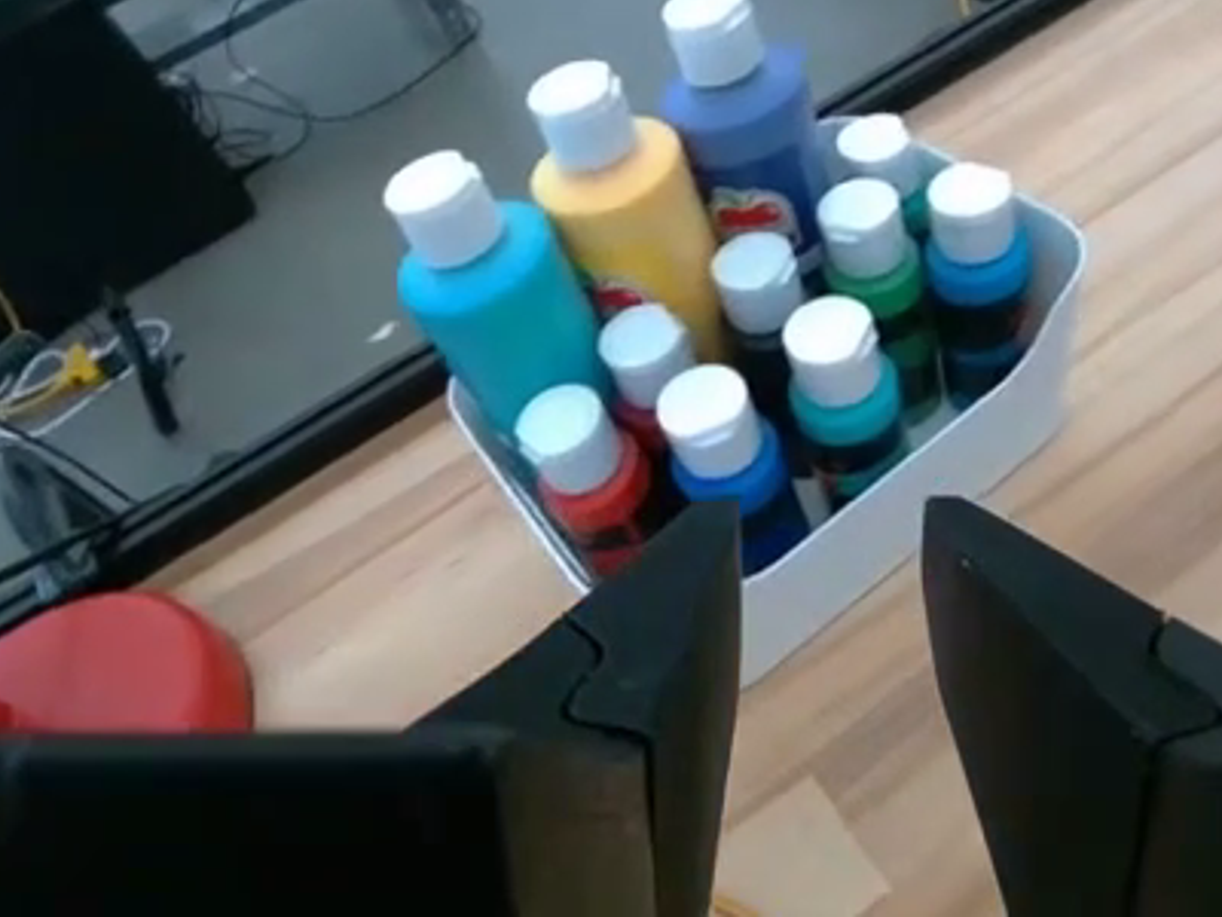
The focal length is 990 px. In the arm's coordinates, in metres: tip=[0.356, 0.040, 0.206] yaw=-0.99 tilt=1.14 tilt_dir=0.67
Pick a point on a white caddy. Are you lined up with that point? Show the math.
White caddy: at (1000, 398)
Going straight down, the gripper lands: below the image
Offset right in the image ≈ 0.044 m
Offset up in the image ≈ 0.158 m
Image right, in the arm's axes = (cos(yaw), sin(yaw)) = (cos(-0.99), sin(-0.99)) = (0.549, -0.836)
Image up, in the arm's axes = (-sin(yaw), cos(yaw)) = (0.836, 0.549)
Move = offset right · image right + offset up · image up = 0.044 · (0.549, -0.836) + 0.158 · (0.836, 0.549) = (0.156, 0.050) m
Target = tip + move = (0.356, 0.040) + (0.156, 0.050) = (0.512, 0.090) m
Distance to move = √(0.156² + 0.050²) = 0.164 m
Lined up (within 0.02 m)? 0.164 ≥ 0.02, so no
